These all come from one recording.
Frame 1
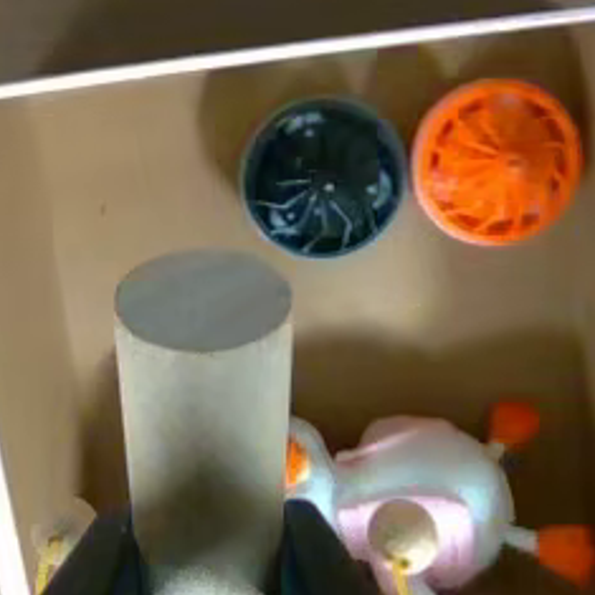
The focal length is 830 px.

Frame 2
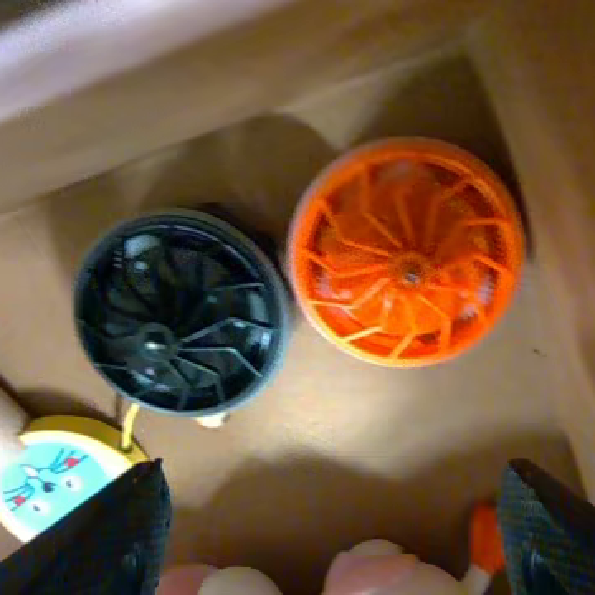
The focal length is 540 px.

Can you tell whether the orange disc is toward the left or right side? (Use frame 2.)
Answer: Right
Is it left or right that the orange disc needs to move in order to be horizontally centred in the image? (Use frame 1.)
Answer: Left
